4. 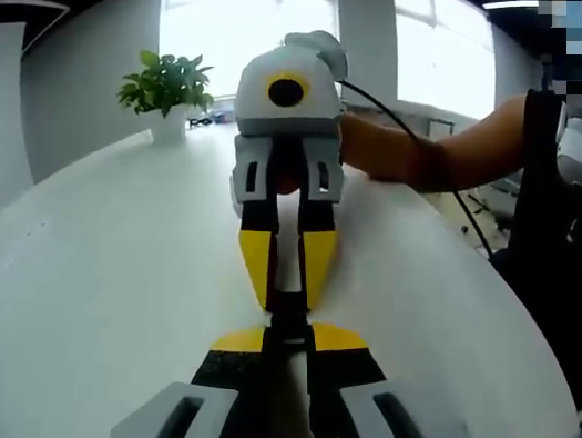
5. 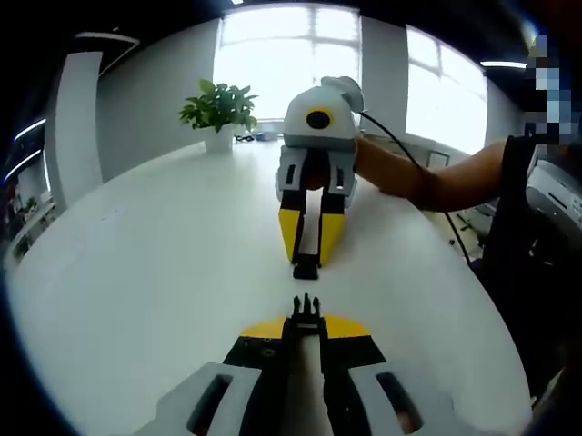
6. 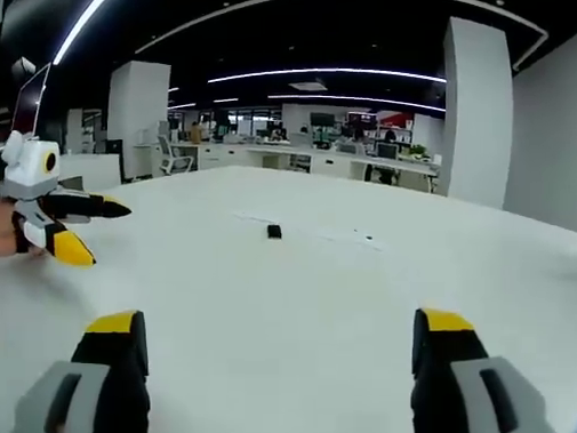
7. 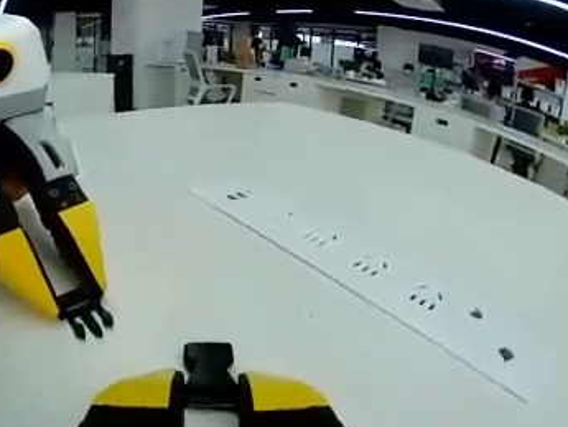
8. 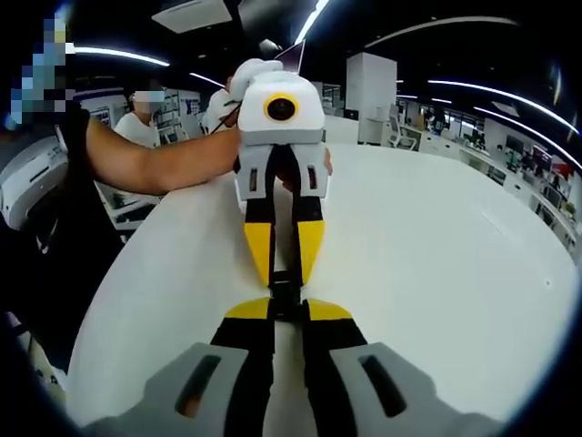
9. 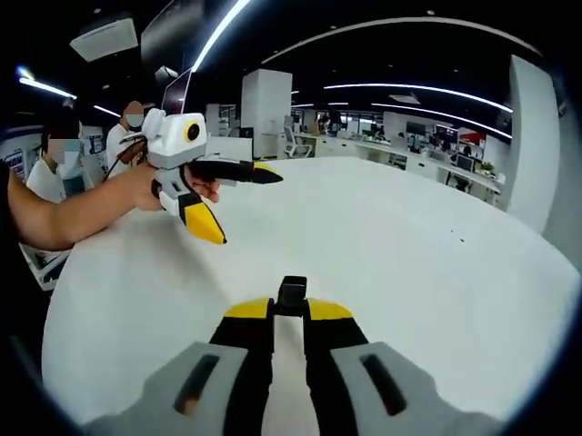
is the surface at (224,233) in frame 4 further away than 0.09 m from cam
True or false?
True.
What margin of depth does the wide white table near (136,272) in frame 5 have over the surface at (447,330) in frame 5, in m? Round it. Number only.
0.04
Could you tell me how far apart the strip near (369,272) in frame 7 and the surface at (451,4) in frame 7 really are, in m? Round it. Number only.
5.80
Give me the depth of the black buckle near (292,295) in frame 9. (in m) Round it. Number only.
0.13
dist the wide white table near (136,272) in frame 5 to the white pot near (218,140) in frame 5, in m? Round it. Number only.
0.75
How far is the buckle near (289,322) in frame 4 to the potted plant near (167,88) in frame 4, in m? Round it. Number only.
0.79
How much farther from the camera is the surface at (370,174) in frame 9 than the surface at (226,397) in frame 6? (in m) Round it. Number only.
0.52
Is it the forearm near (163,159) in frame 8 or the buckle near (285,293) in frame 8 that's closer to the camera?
buckle
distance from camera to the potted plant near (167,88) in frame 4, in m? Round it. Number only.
0.60
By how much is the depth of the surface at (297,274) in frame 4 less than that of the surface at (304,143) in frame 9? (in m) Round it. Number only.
3.11
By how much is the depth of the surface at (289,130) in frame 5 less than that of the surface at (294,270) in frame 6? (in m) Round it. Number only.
0.09
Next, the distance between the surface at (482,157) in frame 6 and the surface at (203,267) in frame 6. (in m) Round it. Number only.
2.42
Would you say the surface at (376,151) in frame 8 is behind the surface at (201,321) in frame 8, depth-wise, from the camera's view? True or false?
True.
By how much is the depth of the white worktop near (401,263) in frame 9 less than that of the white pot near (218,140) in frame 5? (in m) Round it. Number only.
0.53
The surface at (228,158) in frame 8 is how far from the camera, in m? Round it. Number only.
0.29
